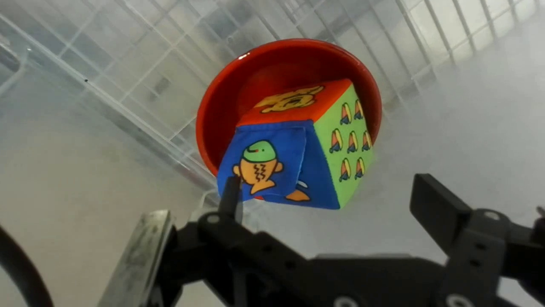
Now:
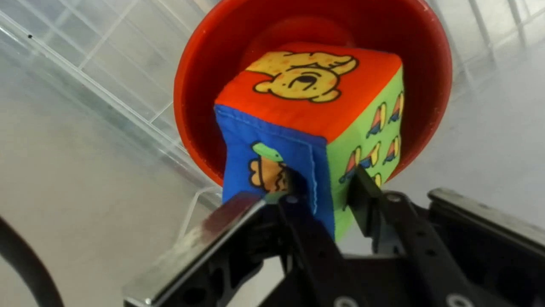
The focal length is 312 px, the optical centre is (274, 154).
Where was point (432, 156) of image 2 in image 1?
[382, 158]
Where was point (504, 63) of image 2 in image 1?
[423, 90]
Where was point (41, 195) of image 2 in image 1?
[102, 193]
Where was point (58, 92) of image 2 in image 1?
[102, 120]
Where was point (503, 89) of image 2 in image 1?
[425, 108]
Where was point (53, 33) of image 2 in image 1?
[101, 78]
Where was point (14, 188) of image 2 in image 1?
[86, 189]
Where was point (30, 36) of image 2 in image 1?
[86, 80]
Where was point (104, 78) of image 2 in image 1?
[136, 108]
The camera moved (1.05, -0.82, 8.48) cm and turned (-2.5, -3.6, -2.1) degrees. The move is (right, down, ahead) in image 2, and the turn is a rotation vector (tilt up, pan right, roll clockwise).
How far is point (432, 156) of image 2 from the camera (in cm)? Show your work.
In image 1: (382, 158)
Lens distortion: small
With the camera's turn undone = (382, 158) rotated by (2.5, 3.6, 2.1) degrees = (405, 149)
Shift in x = 405 − 432 = -27 px
Pixels from centre = 405 − 274 = 131 px
Depth = (focal length × move right − pixels from centre × move ahead) / shift = (312 × 1.05 − 131 × 8.48) / (-27) = (327.6 − 1110.88) / (-27) = -783.28 / (-27) = 29.0 cm
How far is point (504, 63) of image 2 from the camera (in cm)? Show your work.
In image 1: (423, 90)
Lens distortion: small
With the camera's turn undone = (423, 90) rotated by (2.5, 3.6, 2.1) degrees = (452, 79)
Shift in x = 452 − 504 = -52 px
Pixels from centre = 452 − 274 = 178 px
Depth = (focal length × move right − pixels from centre × move ahead) / shift = (312 × 1.05 − 178 × 8.48) / (-52) = (327.6 − 1509.44) / (-52) = -1181.84 / (-52) = 22.7 cm
